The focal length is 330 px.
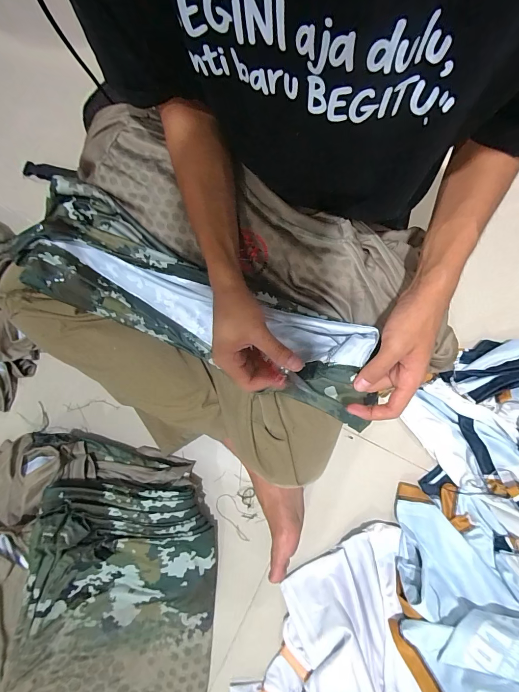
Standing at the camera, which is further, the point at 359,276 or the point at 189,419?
the point at 189,419

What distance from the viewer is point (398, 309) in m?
0.327

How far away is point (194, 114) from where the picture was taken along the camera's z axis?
0.376 meters

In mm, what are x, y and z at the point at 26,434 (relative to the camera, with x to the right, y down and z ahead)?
(-419, 158, 594)

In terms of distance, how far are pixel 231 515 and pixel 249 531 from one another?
0.134 feet

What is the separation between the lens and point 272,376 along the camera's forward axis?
387mm

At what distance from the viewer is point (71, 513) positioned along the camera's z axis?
475 mm

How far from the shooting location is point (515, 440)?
0.498 meters

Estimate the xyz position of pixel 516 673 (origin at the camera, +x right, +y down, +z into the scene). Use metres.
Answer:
(0.299, 0.382, 0.386)

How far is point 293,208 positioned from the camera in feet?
1.426

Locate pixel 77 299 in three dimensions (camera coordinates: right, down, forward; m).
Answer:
(-0.242, -0.062, 0.440)

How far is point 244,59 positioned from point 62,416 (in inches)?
24.13

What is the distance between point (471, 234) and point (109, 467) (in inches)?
23.50

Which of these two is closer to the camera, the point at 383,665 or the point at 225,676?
the point at 383,665

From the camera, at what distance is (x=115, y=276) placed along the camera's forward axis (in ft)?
1.521

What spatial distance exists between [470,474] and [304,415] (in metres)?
0.314

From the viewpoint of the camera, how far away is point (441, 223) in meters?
0.343

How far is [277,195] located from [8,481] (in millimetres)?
619

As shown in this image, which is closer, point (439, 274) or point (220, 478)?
point (439, 274)

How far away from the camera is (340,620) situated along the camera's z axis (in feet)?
1.595

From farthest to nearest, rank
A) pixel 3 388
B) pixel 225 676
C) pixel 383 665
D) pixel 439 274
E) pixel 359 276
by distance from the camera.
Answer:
pixel 3 388
pixel 225 676
pixel 383 665
pixel 359 276
pixel 439 274

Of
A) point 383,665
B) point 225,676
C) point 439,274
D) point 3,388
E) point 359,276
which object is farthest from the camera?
point 3,388

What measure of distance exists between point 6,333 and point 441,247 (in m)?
0.707
